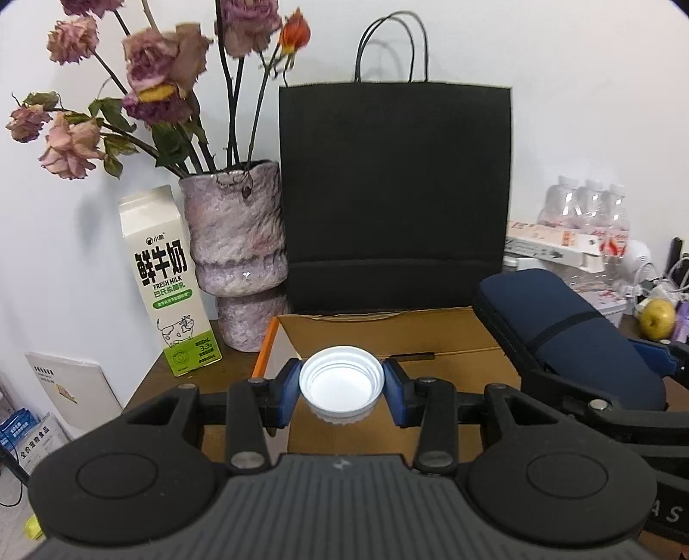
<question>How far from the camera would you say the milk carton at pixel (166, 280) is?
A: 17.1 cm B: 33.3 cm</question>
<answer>B</answer>
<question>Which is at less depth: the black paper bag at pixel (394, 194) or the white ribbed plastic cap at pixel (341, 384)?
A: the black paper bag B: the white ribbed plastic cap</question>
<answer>B</answer>
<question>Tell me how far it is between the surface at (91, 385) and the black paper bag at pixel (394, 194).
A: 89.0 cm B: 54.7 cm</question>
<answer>A</answer>
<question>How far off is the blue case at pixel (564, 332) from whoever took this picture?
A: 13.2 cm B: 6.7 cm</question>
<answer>A</answer>
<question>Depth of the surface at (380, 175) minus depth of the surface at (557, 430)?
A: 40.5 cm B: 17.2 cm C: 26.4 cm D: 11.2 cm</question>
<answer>C</answer>
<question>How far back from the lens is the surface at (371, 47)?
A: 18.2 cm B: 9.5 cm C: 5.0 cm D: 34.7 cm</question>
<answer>D</answer>
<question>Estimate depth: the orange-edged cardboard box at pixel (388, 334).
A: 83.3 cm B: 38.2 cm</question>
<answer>B</answer>
